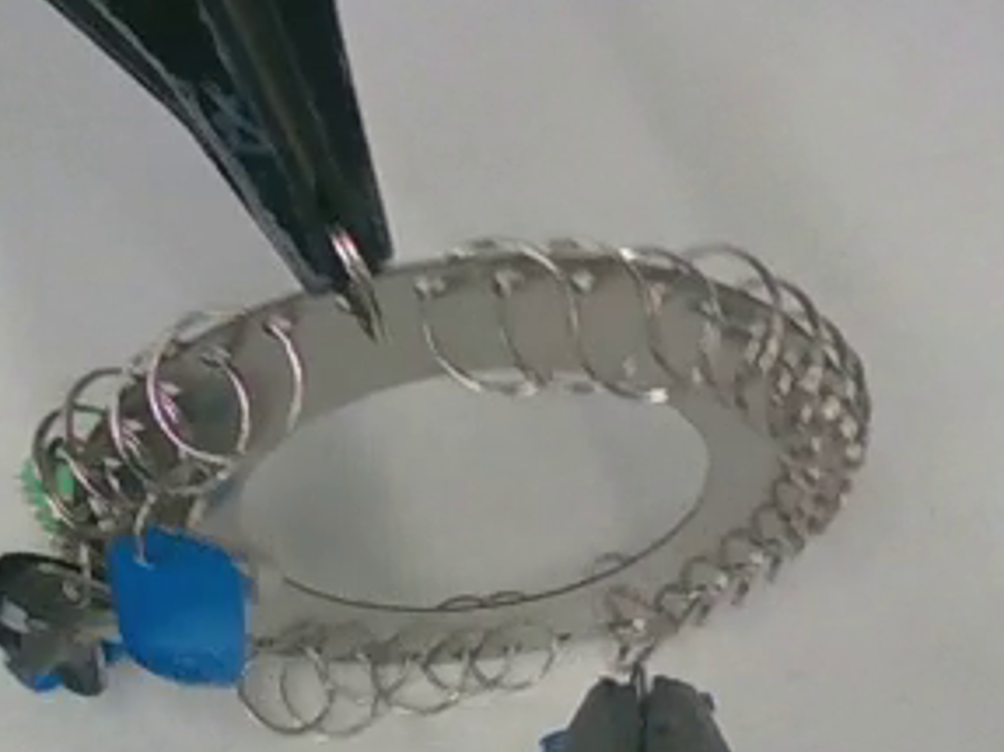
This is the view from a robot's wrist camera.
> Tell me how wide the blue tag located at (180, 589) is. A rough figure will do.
It measures about 21 mm.
